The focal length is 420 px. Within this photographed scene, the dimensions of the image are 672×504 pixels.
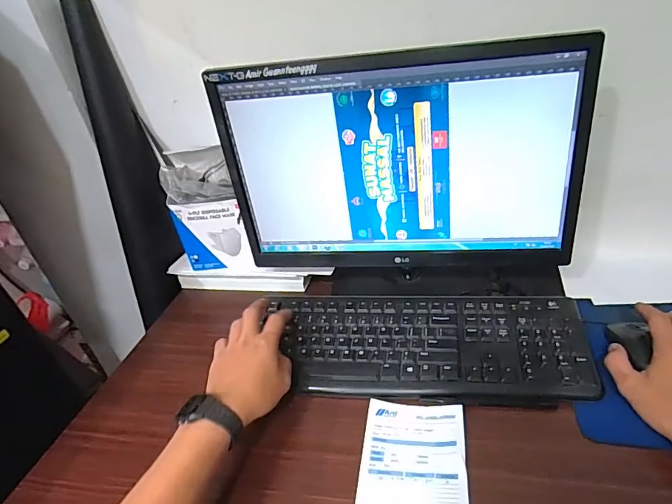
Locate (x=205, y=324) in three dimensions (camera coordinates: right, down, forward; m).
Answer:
(-0.204, 0.114, 0.688)

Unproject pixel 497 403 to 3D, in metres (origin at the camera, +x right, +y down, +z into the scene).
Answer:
(0.179, 0.168, 0.452)

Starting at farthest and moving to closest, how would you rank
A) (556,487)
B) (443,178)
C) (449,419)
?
(443,178), (449,419), (556,487)

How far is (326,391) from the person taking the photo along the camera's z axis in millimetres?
505

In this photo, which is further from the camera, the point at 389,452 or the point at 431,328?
the point at 431,328

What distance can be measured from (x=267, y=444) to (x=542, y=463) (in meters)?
0.29

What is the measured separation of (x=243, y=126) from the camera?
54.6 cm

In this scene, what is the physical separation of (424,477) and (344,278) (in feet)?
1.06

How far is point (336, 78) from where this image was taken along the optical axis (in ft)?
1.57

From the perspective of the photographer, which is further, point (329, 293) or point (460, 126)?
point (329, 293)

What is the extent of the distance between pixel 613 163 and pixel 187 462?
65.4 cm

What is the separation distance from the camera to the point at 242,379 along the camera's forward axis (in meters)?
0.45

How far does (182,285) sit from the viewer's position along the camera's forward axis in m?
0.76

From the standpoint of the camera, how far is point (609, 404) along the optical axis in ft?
1.39

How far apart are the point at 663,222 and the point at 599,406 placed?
0.33 meters

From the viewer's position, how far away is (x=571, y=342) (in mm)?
478

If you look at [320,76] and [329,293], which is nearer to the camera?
[320,76]

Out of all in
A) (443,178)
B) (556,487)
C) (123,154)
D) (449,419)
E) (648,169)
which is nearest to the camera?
(556,487)

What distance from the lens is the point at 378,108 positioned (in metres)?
0.48

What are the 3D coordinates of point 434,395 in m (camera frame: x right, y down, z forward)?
(0.113, 0.164, 0.473)

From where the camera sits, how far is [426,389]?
1.570ft

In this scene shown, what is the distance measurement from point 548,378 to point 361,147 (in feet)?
1.13

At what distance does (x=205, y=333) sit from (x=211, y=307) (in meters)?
0.07
